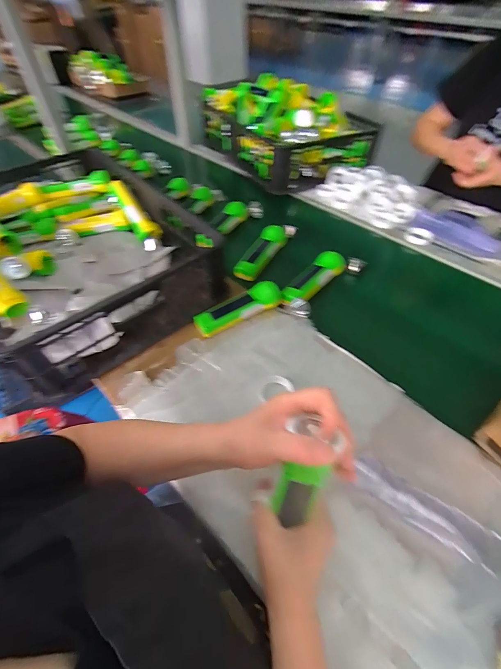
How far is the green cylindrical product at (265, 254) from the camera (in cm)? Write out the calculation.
Endpoints: (288, 225), (240, 279)
True size ≈ 17.0 cm
Size in the image = sqrt((288 - 240)^2 + (279 - 225)^2) = 72 px
Focal length ≈ 310 px
Distance from the camera = focal length * true size / size in the image = 310 * 17.0 / 72 = 73.2 cm
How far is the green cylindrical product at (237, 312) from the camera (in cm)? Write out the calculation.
Endpoints: (195, 327), (279, 289)
True size ≈ 17.6 cm
Size in the image = sqrt((279 - 195)^2 + (327 - 289)^2) = 92 px
Distance from the camera = focal length * true size / size in the image = 310 * 17.6 / 92 = 59.3 cm
